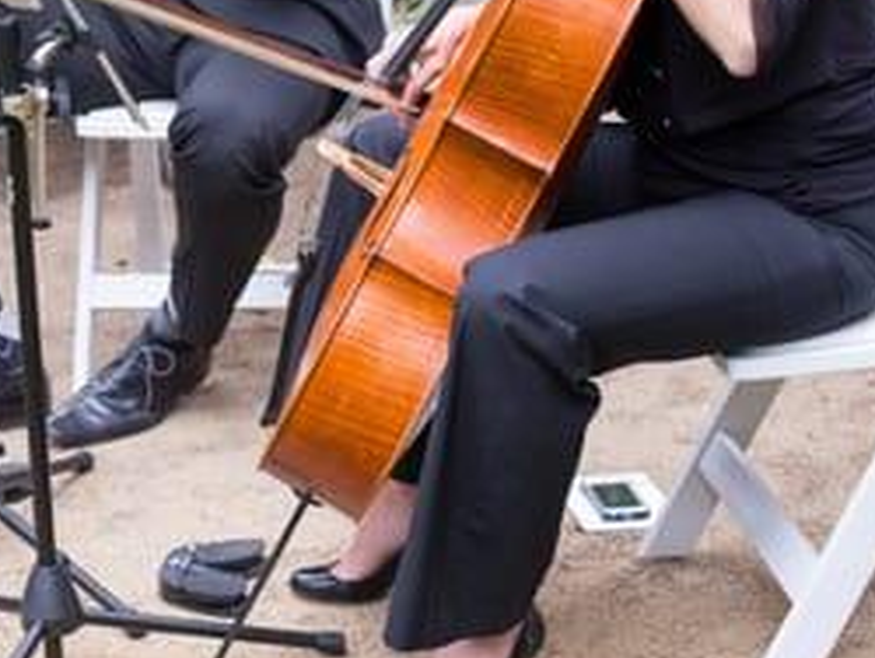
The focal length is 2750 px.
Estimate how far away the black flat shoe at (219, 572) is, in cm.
391.0
